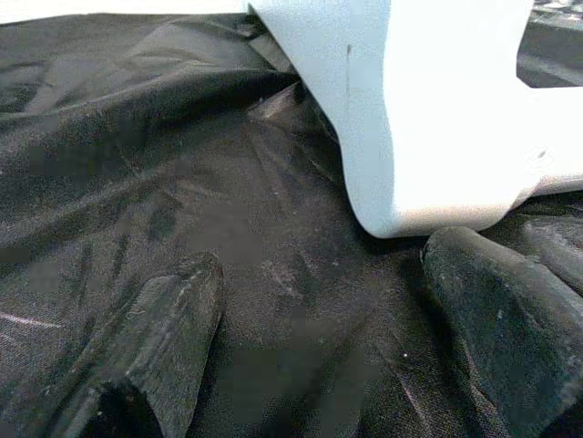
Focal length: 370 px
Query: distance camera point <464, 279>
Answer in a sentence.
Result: It's about 8.2 cm away.
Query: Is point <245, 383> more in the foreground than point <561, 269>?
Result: yes
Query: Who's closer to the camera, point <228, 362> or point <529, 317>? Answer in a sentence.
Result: Point <529, 317> is the nearer one.
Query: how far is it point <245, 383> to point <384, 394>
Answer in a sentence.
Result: It's about 3.3 cm.
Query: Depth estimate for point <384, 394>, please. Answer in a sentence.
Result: It's 8.7 cm away.
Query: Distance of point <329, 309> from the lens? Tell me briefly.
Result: Roughly 10.6 cm from the viewpoint.
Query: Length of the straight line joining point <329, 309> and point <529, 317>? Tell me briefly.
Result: Approximately 5.4 cm.
